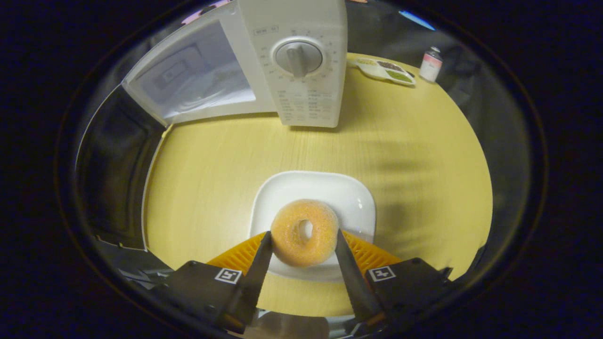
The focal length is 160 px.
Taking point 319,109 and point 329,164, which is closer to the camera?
point 319,109

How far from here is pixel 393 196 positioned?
16.4 cm

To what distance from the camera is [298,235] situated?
0.132 m

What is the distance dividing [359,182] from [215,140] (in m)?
0.247

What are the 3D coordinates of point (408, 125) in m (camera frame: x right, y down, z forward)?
(0.185, -0.097, 0.202)

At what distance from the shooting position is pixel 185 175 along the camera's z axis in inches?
8.44

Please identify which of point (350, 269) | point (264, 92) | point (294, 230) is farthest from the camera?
point (264, 92)

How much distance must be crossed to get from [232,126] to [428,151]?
341mm

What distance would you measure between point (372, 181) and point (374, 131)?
93mm

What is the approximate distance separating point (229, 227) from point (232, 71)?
37.4 cm

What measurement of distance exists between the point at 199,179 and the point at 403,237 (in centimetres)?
31.0

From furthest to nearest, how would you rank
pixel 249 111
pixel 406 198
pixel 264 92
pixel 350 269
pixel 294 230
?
pixel 249 111 → pixel 264 92 → pixel 406 198 → pixel 294 230 → pixel 350 269

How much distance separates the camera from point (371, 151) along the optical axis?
0.632ft

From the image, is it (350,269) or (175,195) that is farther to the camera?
(175,195)

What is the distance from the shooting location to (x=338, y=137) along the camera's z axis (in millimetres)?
208

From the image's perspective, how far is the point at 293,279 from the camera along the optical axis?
138 mm

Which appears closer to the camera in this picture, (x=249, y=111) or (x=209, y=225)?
(x=209, y=225)

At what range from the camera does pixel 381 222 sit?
154 millimetres

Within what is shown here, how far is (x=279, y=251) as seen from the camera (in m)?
0.121

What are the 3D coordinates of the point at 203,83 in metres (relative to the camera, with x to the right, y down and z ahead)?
(-0.250, -0.262, 0.251)

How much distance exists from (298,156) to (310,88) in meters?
0.101

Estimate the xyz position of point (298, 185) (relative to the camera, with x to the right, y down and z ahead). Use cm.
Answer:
(-0.4, 1.6, 18.4)

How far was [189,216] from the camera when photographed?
18.4 centimetres
